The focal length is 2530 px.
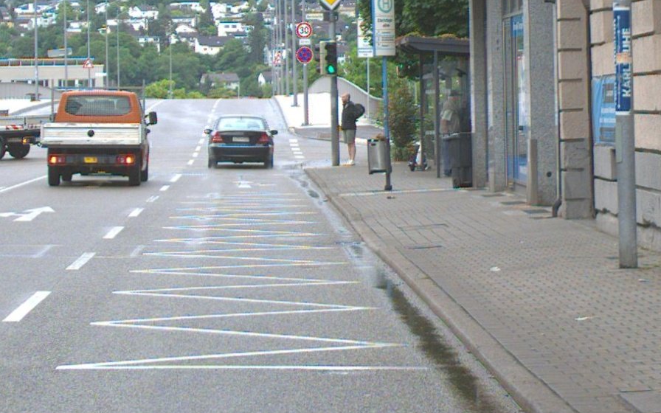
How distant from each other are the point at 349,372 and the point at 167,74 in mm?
36831

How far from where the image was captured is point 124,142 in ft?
171

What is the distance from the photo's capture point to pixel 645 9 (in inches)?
977

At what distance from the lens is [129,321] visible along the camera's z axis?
1858 centimetres

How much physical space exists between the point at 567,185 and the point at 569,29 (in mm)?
2076

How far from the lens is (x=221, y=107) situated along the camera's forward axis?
64.5 m

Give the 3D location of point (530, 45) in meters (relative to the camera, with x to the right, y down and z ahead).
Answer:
(3.04, -2.43, 38.31)

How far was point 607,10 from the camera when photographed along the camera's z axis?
99.2 ft

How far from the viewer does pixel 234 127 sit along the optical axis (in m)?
64.3

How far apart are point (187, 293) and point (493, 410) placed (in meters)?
8.34

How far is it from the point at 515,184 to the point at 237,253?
40.7 ft

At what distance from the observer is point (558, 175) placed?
33.8 metres

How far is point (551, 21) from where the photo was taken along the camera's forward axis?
33.7 m

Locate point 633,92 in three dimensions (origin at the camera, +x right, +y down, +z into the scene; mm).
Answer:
(3094, -1155, 25877)

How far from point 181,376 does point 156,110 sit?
1460 inches

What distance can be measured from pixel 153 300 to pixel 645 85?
6611 mm

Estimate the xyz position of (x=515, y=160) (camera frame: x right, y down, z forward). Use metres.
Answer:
(2.85, -0.71, 39.03)

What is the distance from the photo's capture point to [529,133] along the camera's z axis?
38.4 meters
